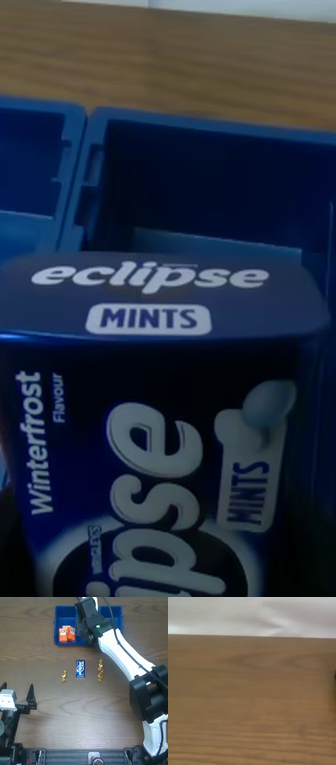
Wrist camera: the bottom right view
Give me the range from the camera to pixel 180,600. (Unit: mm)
608

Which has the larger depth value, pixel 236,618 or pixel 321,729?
pixel 236,618

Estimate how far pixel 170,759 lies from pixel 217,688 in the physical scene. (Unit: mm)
144

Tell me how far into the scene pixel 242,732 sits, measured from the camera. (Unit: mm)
388

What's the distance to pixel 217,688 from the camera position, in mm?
472

